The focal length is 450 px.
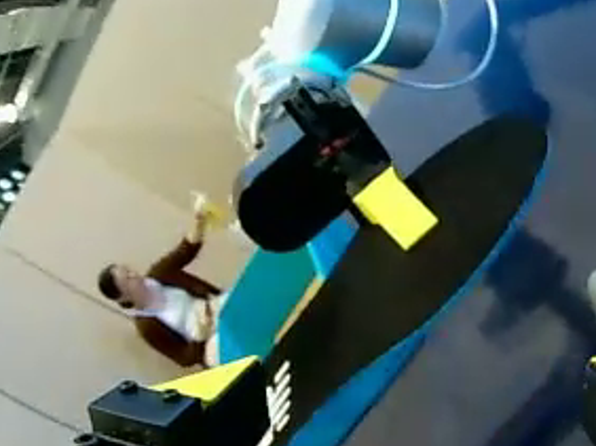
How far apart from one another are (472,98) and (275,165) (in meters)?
0.534

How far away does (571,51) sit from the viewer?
518 millimetres

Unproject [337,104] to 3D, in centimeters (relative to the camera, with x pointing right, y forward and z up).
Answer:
(2.2, 26.9, 7.3)

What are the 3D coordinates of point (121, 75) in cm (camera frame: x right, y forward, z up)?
(-107.6, 237.8, 81.2)

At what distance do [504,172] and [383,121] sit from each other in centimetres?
82.5

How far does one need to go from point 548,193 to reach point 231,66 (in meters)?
2.186

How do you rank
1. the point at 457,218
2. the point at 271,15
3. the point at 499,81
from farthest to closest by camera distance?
the point at 271,15
the point at 499,81
the point at 457,218

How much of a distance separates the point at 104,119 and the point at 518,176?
2752 millimetres

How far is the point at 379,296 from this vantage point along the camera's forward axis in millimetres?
206

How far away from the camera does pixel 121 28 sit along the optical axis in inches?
87.73

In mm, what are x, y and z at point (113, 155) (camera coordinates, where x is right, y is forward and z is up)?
(-1199, 2660, 396)

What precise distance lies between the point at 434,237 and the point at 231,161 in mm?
2550

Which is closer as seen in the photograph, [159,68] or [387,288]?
[387,288]

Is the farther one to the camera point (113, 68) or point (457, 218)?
point (113, 68)

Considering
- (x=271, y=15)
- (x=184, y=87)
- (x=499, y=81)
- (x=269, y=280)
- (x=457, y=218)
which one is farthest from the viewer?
(x=184, y=87)

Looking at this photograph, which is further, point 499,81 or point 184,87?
point 184,87

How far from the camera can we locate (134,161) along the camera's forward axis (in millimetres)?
2681

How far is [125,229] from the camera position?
2.627 meters

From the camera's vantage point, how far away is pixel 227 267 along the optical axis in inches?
112.94

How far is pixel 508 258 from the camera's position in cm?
47.3

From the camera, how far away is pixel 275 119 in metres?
0.348

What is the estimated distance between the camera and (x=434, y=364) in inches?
19.96

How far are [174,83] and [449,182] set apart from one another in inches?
96.70
